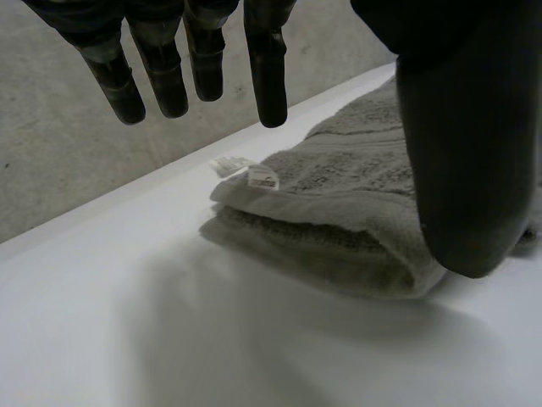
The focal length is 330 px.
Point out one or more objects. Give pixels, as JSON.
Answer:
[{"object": "label", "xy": [254, 176]}]

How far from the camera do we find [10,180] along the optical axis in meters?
0.493

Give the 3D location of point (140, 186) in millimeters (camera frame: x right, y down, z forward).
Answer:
(-210, -32, 530)

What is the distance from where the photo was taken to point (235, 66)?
2.221 feet

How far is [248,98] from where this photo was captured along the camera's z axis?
2.307ft

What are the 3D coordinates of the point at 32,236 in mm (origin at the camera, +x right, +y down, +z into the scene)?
(-342, 44, 471)

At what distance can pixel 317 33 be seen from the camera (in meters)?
0.783

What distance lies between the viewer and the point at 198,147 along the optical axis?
65.3 centimetres

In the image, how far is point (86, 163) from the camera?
547 millimetres

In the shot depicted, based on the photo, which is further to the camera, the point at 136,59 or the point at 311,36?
the point at 311,36

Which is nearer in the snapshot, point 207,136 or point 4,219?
point 4,219

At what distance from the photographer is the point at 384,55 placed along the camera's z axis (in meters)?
0.924

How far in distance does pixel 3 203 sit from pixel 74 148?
0.127m

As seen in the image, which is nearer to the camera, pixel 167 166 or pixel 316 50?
pixel 167 166

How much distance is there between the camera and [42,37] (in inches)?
19.38

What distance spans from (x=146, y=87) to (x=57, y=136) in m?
0.166

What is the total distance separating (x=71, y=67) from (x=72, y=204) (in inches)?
8.57

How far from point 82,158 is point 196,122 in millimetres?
210
